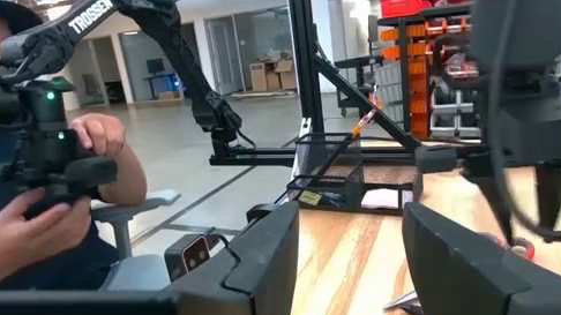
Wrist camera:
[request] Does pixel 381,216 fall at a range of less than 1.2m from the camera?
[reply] Yes.
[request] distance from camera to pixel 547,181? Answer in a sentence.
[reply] In this image, the depth of pixel 547,181 is roughly 0.305m.
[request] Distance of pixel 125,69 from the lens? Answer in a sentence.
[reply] The camera is separated from pixel 125,69 by 5.242m.
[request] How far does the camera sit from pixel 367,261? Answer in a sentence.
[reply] The z-distance from the camera to pixel 367,261 is 0.444m.
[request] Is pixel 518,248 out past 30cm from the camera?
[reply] Yes.
